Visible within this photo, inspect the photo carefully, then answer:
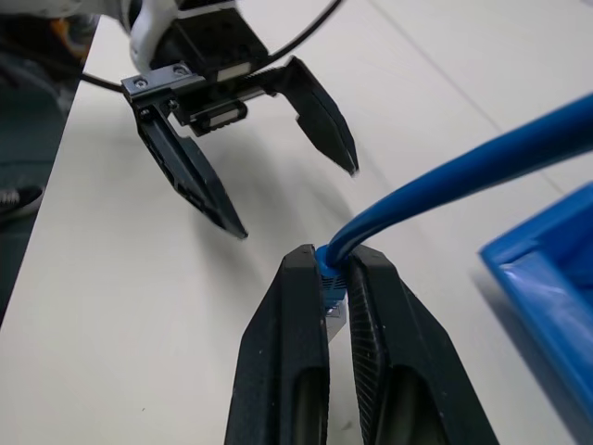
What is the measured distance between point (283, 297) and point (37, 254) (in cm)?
23.0

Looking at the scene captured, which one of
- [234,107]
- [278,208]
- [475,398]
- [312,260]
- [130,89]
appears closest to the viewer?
[475,398]

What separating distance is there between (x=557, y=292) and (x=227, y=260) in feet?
0.61

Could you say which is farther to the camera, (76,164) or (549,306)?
(76,164)

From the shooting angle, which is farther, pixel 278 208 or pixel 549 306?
pixel 278 208

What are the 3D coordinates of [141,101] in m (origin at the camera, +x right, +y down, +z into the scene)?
(-0.069, -0.055, 0.164)

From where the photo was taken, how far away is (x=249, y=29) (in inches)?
7.38

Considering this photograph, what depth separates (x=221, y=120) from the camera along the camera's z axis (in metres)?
0.20

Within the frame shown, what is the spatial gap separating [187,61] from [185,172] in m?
0.06

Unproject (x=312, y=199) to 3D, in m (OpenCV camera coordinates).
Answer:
(0.015, -0.017, 0.280)

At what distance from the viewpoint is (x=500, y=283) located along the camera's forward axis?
197 mm

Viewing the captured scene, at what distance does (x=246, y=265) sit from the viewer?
23.7 centimetres

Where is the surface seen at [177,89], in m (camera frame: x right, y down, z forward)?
(-0.055, -0.062, 0.171)

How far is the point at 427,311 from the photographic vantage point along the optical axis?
0.07 metres

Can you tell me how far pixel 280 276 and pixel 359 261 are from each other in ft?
0.06

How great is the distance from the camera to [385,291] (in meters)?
0.07

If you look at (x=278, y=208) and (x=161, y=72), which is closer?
(x=161, y=72)

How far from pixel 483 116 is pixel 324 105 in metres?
0.25

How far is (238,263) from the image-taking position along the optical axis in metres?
0.24

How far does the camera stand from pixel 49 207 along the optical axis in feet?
0.85

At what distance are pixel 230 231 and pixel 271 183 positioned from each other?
131 millimetres

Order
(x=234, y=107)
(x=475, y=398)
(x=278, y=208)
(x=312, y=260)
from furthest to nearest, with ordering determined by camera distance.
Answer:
(x=278, y=208), (x=234, y=107), (x=312, y=260), (x=475, y=398)

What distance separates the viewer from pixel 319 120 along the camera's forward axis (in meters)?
0.21
